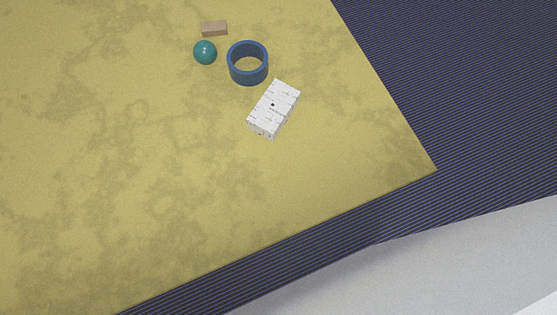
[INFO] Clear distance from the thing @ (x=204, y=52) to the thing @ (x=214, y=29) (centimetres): 4.2
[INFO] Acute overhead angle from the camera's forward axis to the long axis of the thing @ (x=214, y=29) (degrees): 79
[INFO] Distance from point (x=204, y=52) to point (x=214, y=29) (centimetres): 9.9
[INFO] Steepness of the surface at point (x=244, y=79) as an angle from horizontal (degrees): 90
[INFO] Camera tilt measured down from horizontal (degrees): 70
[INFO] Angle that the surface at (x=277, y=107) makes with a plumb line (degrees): 90
